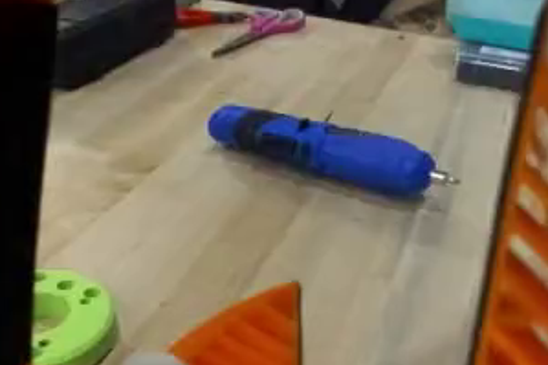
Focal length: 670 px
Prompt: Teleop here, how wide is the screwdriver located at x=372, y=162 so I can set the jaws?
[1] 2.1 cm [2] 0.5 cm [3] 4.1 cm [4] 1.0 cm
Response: 3

